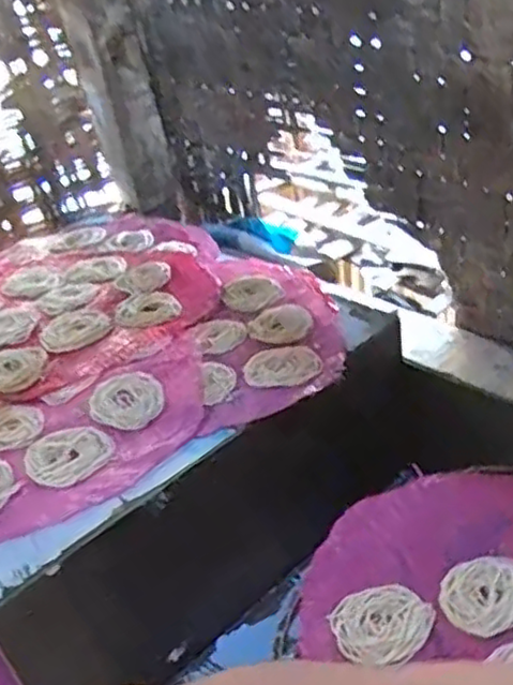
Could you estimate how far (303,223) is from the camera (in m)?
1.375

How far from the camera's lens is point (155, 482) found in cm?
66.1

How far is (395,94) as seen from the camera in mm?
977

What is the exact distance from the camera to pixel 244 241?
1383 mm

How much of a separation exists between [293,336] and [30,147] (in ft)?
2.536

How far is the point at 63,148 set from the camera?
55.60 inches

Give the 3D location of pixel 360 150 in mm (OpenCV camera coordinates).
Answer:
(156, -281, 1107)

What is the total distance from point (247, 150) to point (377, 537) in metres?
0.852

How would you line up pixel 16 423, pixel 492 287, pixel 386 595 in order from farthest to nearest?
pixel 492 287, pixel 16 423, pixel 386 595

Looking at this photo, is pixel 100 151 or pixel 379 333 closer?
pixel 379 333

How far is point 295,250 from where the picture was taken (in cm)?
136.5

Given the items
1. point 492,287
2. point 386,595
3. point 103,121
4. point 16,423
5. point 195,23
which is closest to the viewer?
point 386,595

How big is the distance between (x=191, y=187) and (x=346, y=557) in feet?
3.226

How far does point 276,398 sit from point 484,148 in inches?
16.79

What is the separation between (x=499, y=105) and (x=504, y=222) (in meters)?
0.147

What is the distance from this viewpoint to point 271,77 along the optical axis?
116.2cm

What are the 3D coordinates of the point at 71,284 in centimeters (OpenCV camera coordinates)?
(-23.4, -7.1, 97.9)

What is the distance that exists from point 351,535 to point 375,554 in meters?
0.026

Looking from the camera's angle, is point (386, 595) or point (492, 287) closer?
point (386, 595)

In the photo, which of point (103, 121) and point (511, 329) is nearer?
point (511, 329)

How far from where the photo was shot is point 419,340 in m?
1.038

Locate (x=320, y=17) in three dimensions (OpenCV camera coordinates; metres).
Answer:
(0.091, -0.436, 1.041)

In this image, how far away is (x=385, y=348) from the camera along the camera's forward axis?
85.5 centimetres
